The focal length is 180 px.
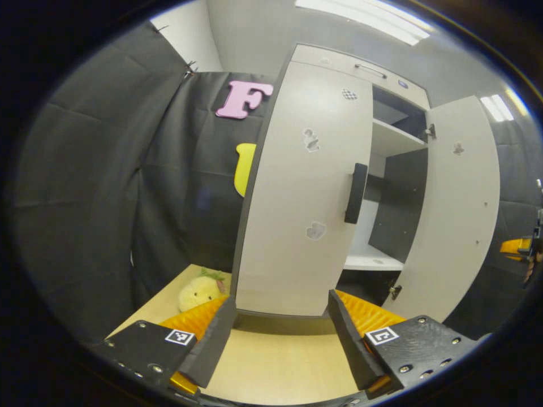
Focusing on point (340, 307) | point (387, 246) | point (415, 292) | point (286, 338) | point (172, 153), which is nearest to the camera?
point (340, 307)

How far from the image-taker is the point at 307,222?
15.76 inches

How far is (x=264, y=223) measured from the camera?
399 mm

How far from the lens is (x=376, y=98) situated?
0.46 metres

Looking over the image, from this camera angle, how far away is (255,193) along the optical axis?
0.39 metres

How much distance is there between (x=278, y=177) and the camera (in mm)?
392

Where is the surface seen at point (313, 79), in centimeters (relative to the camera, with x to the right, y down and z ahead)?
(10.8, -38.7, 37.3)

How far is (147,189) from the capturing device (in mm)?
771

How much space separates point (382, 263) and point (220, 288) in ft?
1.69

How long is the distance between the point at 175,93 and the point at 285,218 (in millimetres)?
1083

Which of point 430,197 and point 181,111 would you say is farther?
point 181,111

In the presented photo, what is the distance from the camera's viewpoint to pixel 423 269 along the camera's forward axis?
0.34 meters

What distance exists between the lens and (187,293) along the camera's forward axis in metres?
0.44

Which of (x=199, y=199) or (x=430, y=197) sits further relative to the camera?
(x=199, y=199)

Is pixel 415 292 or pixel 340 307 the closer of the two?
pixel 340 307

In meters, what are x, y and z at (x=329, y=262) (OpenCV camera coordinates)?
(0.142, 0.166, 0.408)

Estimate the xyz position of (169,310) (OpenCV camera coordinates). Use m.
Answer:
(-0.339, 0.391, 0.420)

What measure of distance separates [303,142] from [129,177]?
78.4 centimetres

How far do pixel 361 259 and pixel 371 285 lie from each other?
22.4 cm

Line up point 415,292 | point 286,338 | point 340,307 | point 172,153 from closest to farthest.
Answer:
point 340,307, point 415,292, point 286,338, point 172,153

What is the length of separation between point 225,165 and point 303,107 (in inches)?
21.11

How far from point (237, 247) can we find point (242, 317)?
0.35m

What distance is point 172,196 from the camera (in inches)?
31.66
